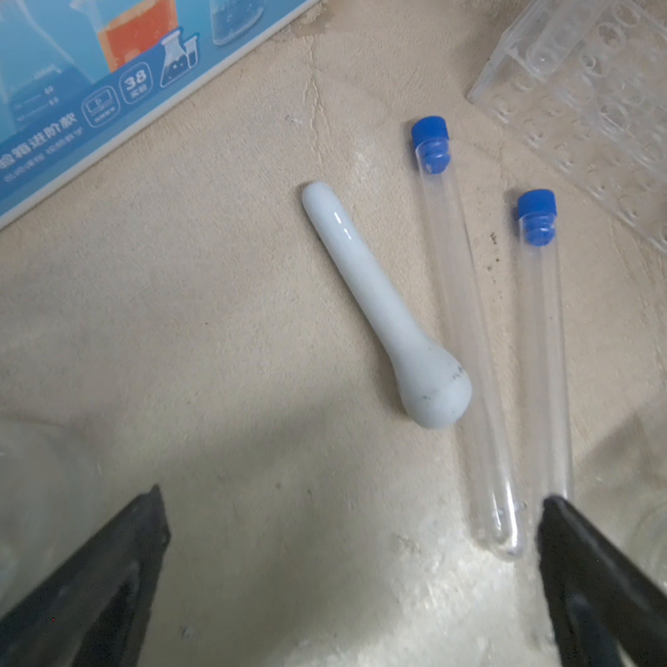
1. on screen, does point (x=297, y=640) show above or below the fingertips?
Below
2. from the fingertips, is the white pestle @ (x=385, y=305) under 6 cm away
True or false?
False
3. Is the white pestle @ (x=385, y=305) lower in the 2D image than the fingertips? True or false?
False
